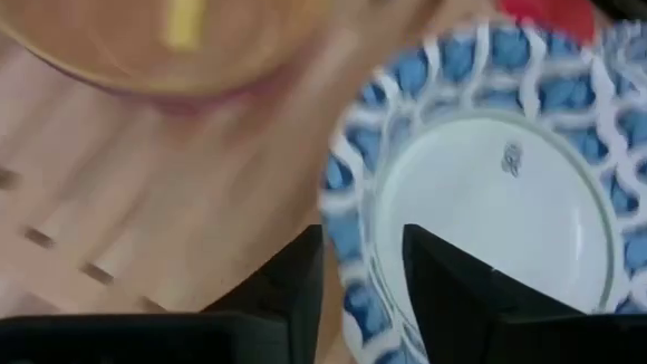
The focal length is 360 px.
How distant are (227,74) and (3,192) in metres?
0.099

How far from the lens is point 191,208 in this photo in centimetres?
15.9

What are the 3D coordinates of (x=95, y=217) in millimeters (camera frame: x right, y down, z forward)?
(-94, 14, 150)

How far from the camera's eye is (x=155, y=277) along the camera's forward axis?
152 millimetres

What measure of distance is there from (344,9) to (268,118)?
0.250 feet

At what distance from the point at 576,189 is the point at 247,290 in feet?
0.604

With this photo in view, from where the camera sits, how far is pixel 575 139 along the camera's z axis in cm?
17.8

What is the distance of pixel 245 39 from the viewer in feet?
0.533

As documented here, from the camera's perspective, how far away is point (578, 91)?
168mm

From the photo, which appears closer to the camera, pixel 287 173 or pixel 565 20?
pixel 287 173

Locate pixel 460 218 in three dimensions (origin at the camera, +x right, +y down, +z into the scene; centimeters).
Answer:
(6.6, 1.7, 17.2)

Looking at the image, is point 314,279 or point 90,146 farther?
point 90,146

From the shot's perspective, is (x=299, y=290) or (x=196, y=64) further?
(x=196, y=64)

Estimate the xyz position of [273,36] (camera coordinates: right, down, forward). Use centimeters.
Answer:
(-2.3, -6.7, 16.6)

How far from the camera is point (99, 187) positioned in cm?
15.1

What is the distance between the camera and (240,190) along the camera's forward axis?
16.5cm

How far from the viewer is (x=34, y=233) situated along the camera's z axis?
0.144 meters

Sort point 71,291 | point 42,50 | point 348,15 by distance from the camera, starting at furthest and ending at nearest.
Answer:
1. point 348,15
2. point 71,291
3. point 42,50

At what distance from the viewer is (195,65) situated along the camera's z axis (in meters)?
0.153

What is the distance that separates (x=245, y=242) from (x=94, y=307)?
64 millimetres

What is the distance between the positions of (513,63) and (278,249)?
14.1 cm

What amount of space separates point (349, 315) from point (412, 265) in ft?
0.134

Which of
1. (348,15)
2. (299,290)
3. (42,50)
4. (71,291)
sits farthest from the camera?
(348,15)
